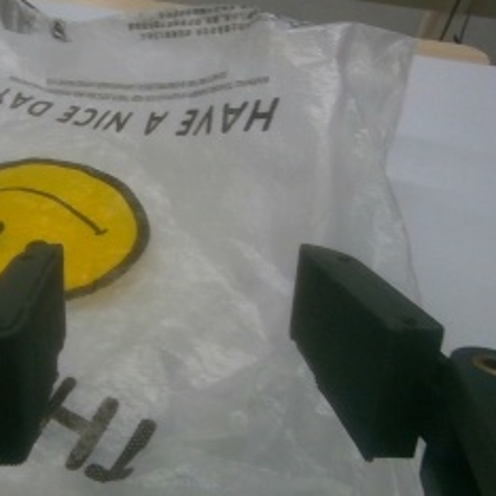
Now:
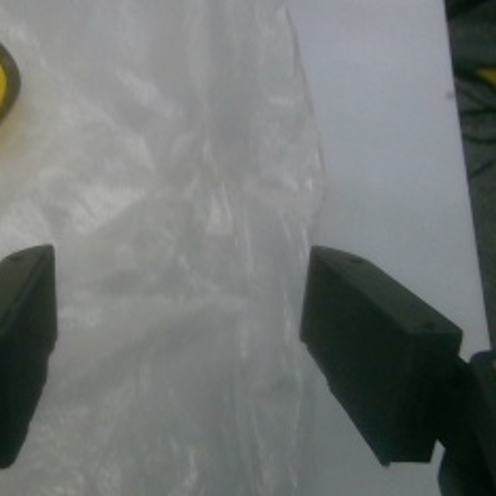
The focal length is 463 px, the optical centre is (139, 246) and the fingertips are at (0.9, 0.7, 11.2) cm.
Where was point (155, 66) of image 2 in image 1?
[272, 243]
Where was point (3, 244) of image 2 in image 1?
[122, 383]
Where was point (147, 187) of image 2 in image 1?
[259, 355]
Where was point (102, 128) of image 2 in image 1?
[220, 290]
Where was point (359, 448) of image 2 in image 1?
out of view
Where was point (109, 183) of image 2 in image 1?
[223, 343]
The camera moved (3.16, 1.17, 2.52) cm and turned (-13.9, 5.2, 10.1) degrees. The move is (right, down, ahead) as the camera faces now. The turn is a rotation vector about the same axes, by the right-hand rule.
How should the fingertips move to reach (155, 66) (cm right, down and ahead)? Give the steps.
Match in image 1: (272, 243)
Lens distortion: small
Without the rotation = (272, 243) rotated by (13.9, -5.2, -10.1) degrees = (219, 110)
Shift in x = 219 - 155 = 64 px
Pixels from centre = 219 - 139 = 80 px
Depth = (focal length * move right - pixels from centre * move ahead) / shift = (463 * 3.16 - 80 * 2.52) / 64 = (1463.08 - 201.6) / 64 = 1261.48 / 64 = 19.7 cm
Right of the camera = (x - centre x) * depth / focal length = (155 - 139) * 19.7 / 463 = 0.7 cm
Down from the camera = (y - centre y) * depth / focal length = (66 - 246) * 19.7 / 463 = -7.7 cm
From the fingertips = (right, down, depth) - fingertips = (0.7, -7.7, 19.7) - (0.9, 0.7, 11.2) = (-0.2, -8.4, 8.5) cm
Between the fingers? no
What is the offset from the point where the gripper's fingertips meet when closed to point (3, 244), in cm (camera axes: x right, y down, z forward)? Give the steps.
Match in image 1: (122, 383)
Lens distortion: small
Without the rotation = (122, 383) rotated by (13.9, -5.2, -10.1) degrees = (95, 272)
Shift in x = 95 - 3 = 92 px
Pixels from centre = 95 - 139 = -44 px
Depth = (focal length * move right - pixels from centre * move ahead) / shift = (463 * 3.16 - (-44) * 2.52) / 92 = (1463.08 - (-110.88)) / 92 = 1573.96 / 92 = 17.1 cm
Right of the camera = (x - centre x) * depth / focal length = (3 - 139) * 17.1 / 463 = -5.0 cm
Down from the camera = (y - centre y) * depth / focal length = (244 - 246) * 17.1 / 463 = -0.1 cm
From the fingertips = (right, down, depth) - fingertips = (-5.0, -0.1, 17.1) - (0.9, 0.7, 11.2) = (-5.9, -0.8, 5.9) cm
Between the fingers? no
